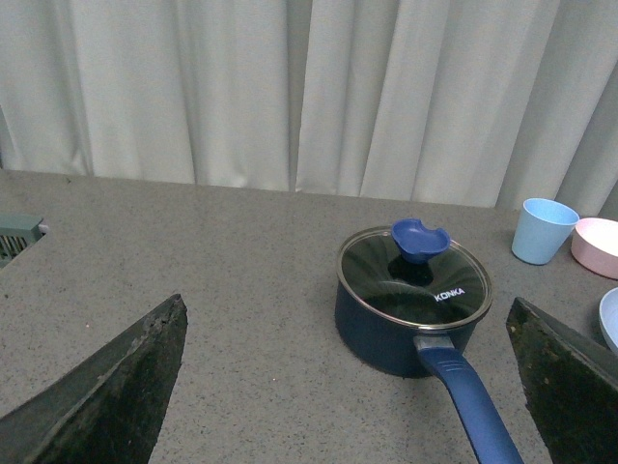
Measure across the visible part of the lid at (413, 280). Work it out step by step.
True size ~ 16.3 cm
Endpoints: (337, 264), (490, 296)
Size in the image = sqrt((490 - 337)**2 + (296 - 264)**2) = 156 px
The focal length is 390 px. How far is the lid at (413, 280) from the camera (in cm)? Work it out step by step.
Depth = focal length * true size / size in the image = 390 * 16.3 / 156 = 40.8 cm
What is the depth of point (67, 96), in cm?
68.4
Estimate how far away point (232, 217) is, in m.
0.659
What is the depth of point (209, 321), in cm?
45.8
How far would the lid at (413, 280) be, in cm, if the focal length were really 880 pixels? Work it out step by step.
Depth = focal length * true size / size in the image = 880 * 16.3 / 156 = 91.9 cm
